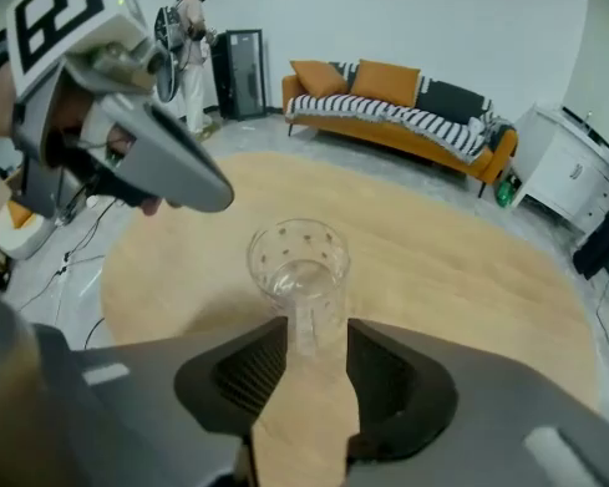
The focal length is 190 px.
### With the point at [219, 308] as zero, what's the depth of the point at [284, 140] (centimetres)? Roughly is fine.
130 cm

### does the camera sit more than 200 cm from the point at [381, 118]
True or false?
false

### Who's closer to the camera, the point at [233, 61] or the point at [320, 115]?
the point at [320, 115]

### Work out how far the point at [166, 163] is from the camera's viewpoint. (Unit: centimetres) Roughly is fine.
9 cm

### What's the depth to the point at [237, 105] (centimetres)? Roughly is fine.
177 cm

